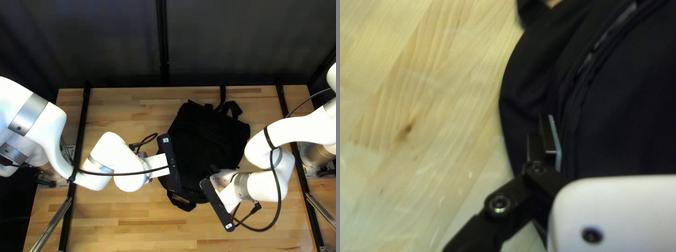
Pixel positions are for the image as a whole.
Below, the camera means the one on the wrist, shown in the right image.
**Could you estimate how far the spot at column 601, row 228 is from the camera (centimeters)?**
6.6 cm.

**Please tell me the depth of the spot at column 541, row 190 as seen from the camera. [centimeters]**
About 9.6 cm from the camera.

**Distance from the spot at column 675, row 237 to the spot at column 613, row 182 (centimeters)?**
Roughly 2.1 cm.

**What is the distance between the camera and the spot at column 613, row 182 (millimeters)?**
That's 77 mm.

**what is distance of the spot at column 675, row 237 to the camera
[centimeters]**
6.1 cm, roughly.

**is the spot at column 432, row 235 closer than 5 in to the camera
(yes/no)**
No.

